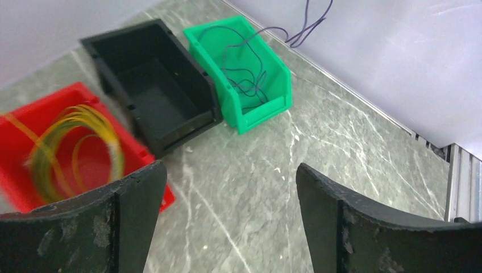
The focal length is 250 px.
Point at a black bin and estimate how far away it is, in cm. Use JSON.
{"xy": [153, 76], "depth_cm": 41.3}
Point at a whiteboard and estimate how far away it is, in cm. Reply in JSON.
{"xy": [399, 48], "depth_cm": 48.9}
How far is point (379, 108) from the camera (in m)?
0.56
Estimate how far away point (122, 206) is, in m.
0.09
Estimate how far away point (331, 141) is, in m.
0.47
